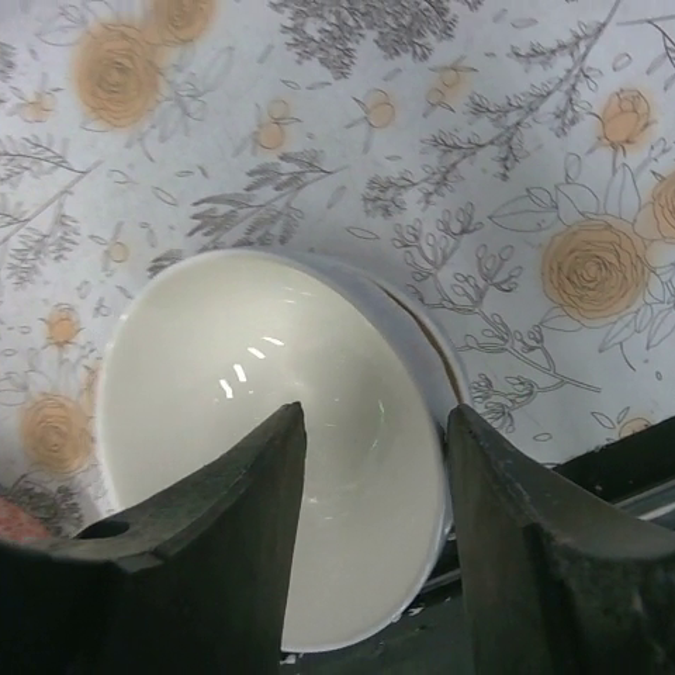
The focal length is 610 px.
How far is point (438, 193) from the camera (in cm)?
24.2
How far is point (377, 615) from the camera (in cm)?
16.7
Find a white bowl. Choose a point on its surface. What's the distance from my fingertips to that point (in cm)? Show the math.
Where the fingertips would meet: at (375, 419), depth ≈ 14.9 cm
White bowl: at (255, 331), depth ≈ 19.4 cm
Ahead = object depth - fingertip depth = 19.4 - 14.9 = 4.5 cm
Right of the fingertips ≈ -3.8 cm
Down from the fingertips ≈ -2.3 cm
Distance = √(ahead² + right² + down²) = √(4.5² + (-3.8)² + (-2.3)²) = 6.3 cm
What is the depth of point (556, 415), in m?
0.242
